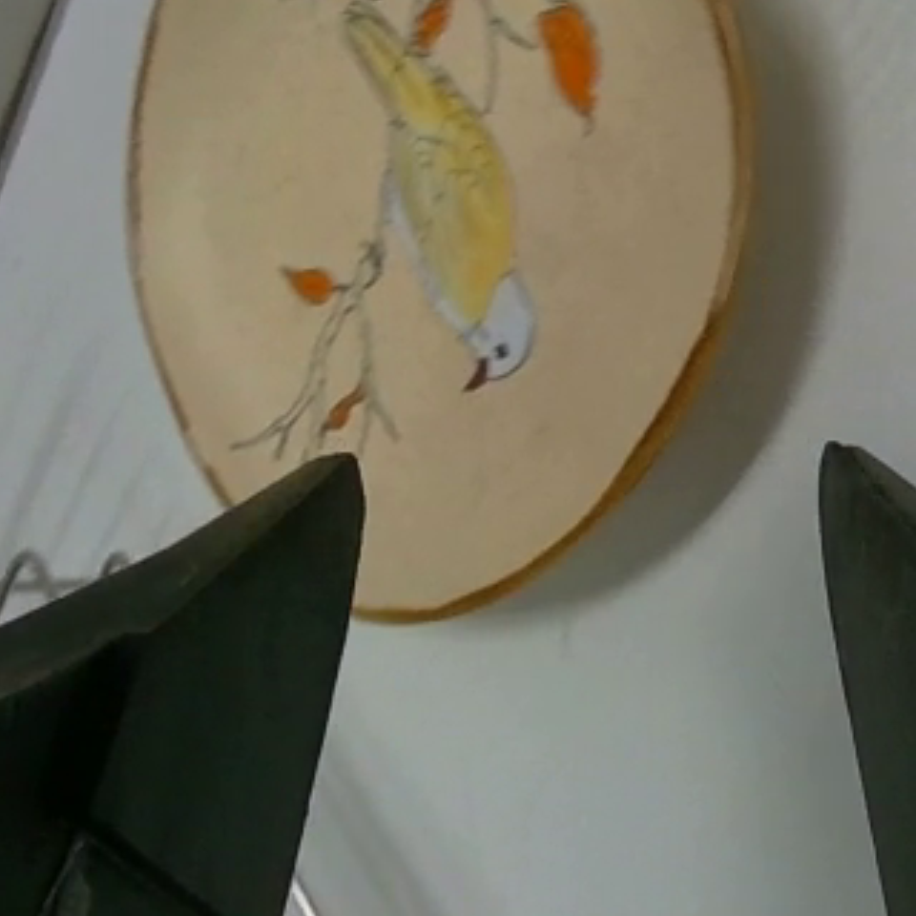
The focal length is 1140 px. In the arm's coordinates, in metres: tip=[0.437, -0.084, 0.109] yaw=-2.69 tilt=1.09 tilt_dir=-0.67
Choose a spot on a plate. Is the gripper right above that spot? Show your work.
Plate: at (442, 138)
Going straight down, the gripper lands at: (874, 447)
Error right in the image ≈ -0.097 m
Error up in the image ≈ 0.069 m
Image right, in the arm's axes = (cos(yaw), sin(yaw)) = (cos(-2.69), sin(-2.69)) = (-0.900, -0.436)
Image up, in the arm's axes = (-sin(yaw), cos(yaw)) = (0.436, -0.900)
Move = error right · image right + error up · image up = -0.097 · (-0.900, -0.436) + 0.069 · (0.436, -0.900) = (0.117, -0.020) m
Target = tip + move = (0.437, -0.084) + (0.117, -0.020) = (0.554, -0.104) m
Length of the move = √(0.117² + (-0.020)²) = 0.119 m
Lined up (within 0.02 m)? 0.119 ≥ 0.02, so no
